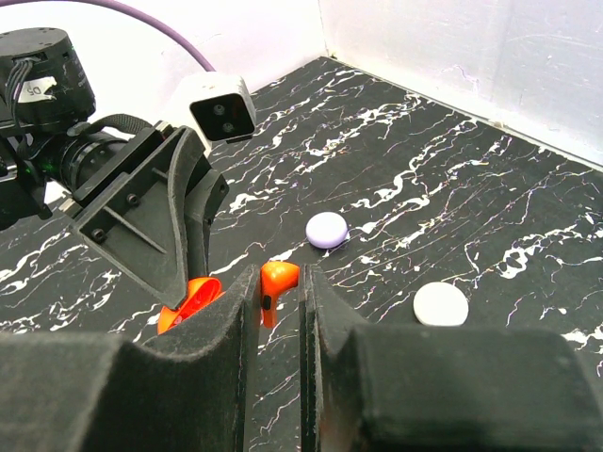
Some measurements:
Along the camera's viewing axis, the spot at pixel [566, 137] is 473 mm out.
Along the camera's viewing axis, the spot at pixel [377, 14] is 635 mm out.
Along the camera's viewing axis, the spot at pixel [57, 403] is 30 mm out.
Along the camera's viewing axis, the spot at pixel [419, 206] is 456 mm out.
